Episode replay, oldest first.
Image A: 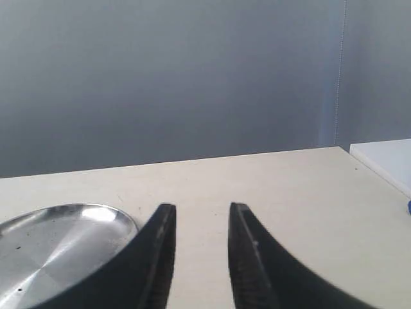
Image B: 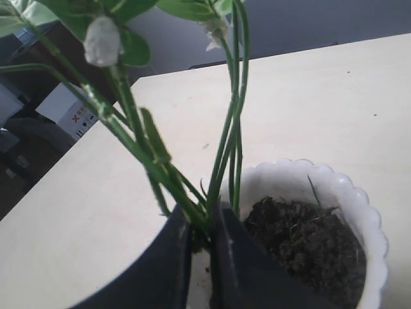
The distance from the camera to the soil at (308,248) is 173 mm.
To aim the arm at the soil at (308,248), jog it 57 mm right and 43 mm down.
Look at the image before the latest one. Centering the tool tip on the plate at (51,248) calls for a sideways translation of 214 mm left.
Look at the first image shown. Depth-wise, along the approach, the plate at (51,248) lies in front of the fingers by 274 mm.
